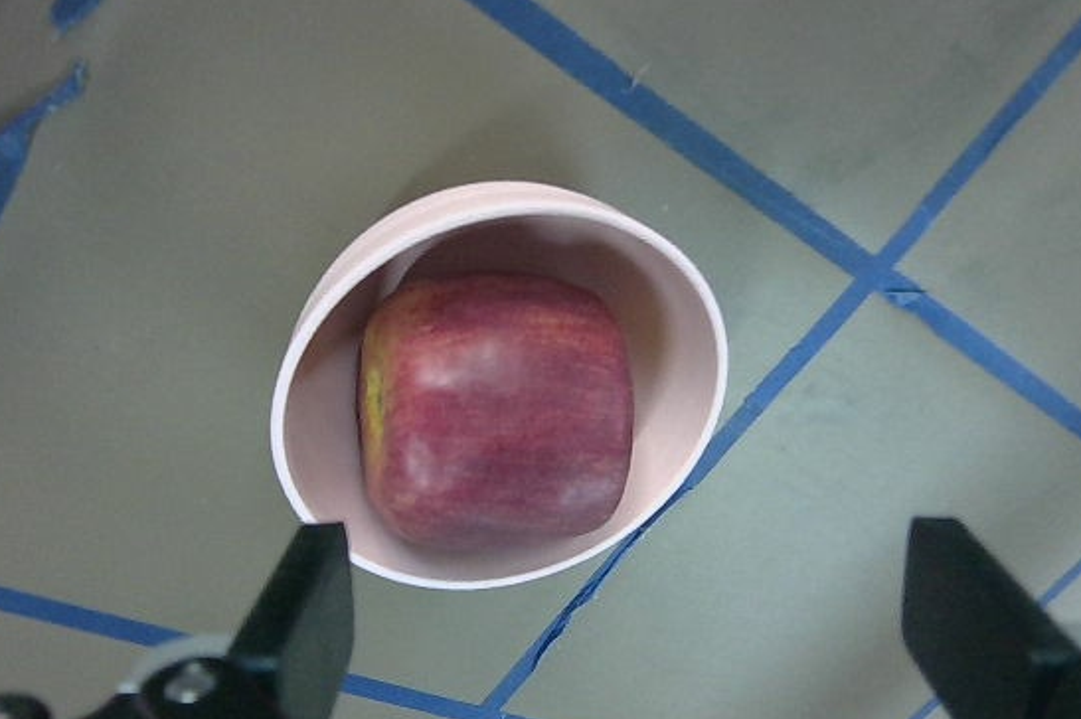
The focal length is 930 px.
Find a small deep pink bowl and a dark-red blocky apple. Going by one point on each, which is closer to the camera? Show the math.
Small deep pink bowl: at (666, 364), depth ≈ 26.4 cm
Dark-red blocky apple: at (495, 392), depth ≈ 22.1 cm
Depths: 22.1 < 26.4
Closer: dark-red blocky apple
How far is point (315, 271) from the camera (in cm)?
26.2
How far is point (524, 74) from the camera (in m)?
0.248
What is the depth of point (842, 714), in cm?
45.8
